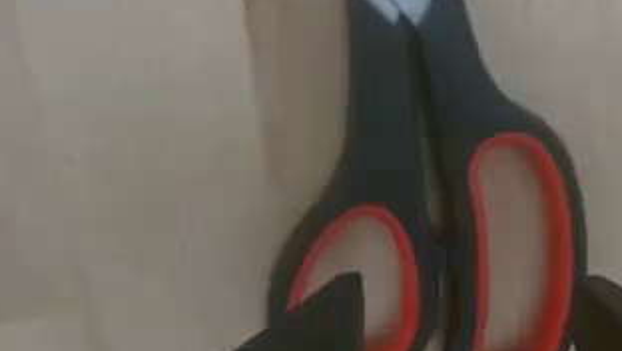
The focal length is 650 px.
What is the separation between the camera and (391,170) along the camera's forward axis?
14.1 centimetres

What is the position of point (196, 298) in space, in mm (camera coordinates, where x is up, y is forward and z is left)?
(-28, 153, 26)

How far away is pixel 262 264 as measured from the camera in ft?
0.500

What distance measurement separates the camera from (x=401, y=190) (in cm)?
14.2

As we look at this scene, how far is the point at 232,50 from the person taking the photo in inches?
5.68

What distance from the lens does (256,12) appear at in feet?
0.469

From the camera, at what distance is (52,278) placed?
0.499 feet

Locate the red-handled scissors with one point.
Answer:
[439, 230]

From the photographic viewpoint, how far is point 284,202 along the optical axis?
5.90 inches

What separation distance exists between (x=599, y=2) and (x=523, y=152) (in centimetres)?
3.8

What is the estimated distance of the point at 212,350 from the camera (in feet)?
0.510

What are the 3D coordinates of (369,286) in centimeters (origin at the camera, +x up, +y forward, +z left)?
(-2.6, 15.2, -1.4)

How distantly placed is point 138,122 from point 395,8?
60mm

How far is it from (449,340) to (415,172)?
4.2 centimetres
